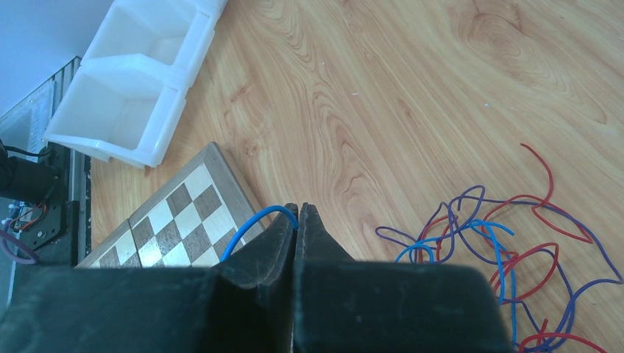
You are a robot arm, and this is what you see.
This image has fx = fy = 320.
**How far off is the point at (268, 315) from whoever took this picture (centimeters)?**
5.7

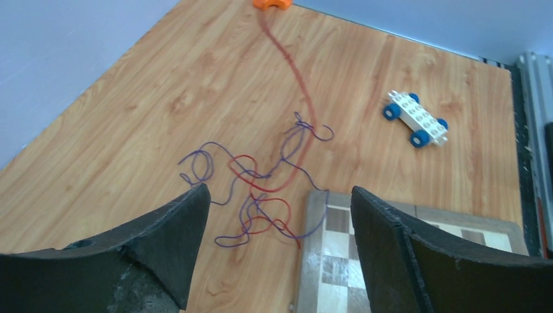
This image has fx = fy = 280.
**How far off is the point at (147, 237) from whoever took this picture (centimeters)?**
8.0

